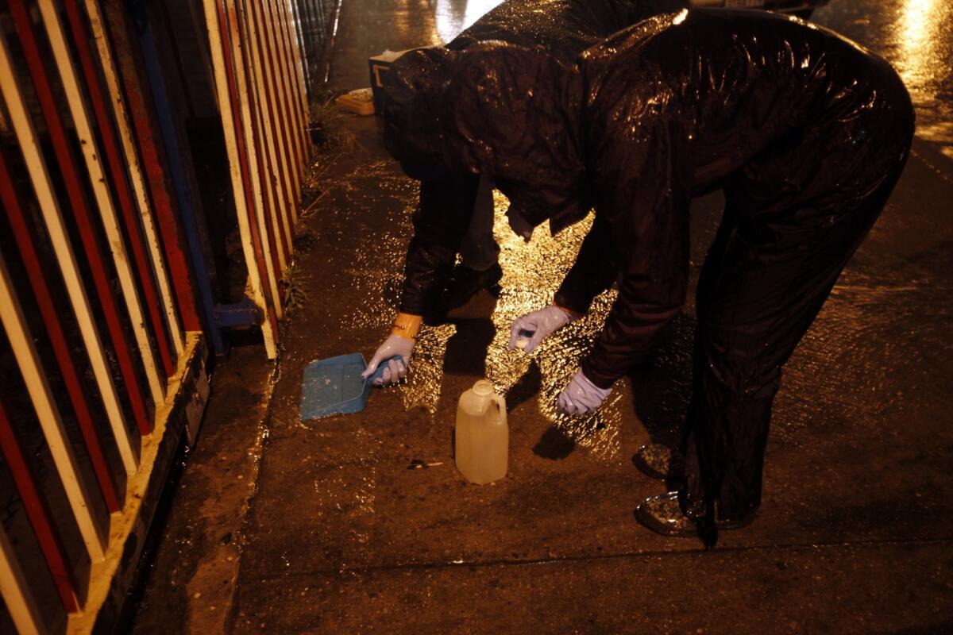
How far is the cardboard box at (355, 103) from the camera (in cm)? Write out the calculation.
Endpoints: (335, 101), (374, 101)
Actual size ≈ 32.7 cm
Apparent size = 374 - 335 = 39 px
Focal length ≈ 730 px
Depth = focal length · actual size / apparent size = 730 · 32.7 / 39 = 612.1 cm
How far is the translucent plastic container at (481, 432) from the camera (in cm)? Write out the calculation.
Endpoints: (481, 379), (481, 485)
Actual size ≈ 39.7 cm
Apparent size = 485 - 379 = 106 px
Depth = focal length · actual size / apparent size = 730 · 39.7 / 106 = 273.4 cm
